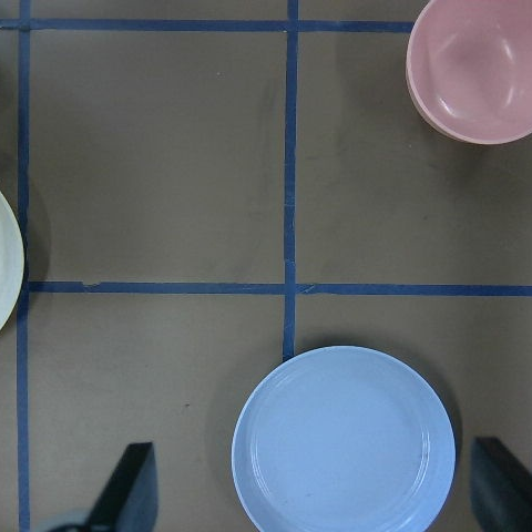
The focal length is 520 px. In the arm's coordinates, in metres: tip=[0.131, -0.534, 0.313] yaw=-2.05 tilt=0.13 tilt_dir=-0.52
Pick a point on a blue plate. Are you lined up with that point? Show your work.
Blue plate: pixel (344, 440)
Where the gripper would land: (284, 336)
Gap right in the picture ≈ 0.053 m
Gap up in the picture ≈ -0.098 m
Picture right, in the arm's axes = (cos(yaw), sin(yaw)) = (cos(-2.05), sin(-2.05)) = (-0.461, -0.887)
Picture up, in the arm's axes = (-sin(yaw), cos(yaw)) = (0.887, -0.461)
Move = gap right * picture right + gap up * picture up = 0.053 * (-0.461, -0.887) + (-0.098) * (0.887, -0.461) = (-0.111, -0.002) m
New position = tip + move = (0.131, -0.534) + (-0.111, -0.002) = (0.020, -0.536) m
Length of the move = sqrt((-0.111)^2 + (-0.002)^2) = 0.111 m
Lined up (within 0.02 m)? 0.111 >= 0.02, so no
